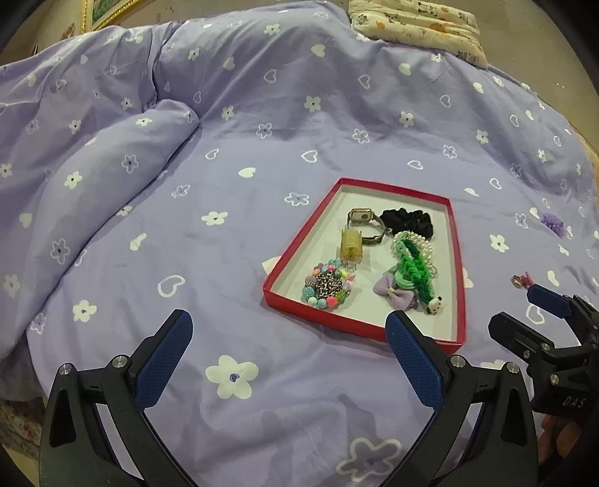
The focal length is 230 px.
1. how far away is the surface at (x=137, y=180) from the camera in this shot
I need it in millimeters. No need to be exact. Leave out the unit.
428
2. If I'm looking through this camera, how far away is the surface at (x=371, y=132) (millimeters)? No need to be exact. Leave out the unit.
486
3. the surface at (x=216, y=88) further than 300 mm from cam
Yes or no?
yes
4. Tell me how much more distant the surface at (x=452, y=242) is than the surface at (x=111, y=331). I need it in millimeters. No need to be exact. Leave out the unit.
69
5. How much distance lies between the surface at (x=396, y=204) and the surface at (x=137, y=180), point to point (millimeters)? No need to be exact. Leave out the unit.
546
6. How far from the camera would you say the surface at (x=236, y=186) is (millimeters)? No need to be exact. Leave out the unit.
431
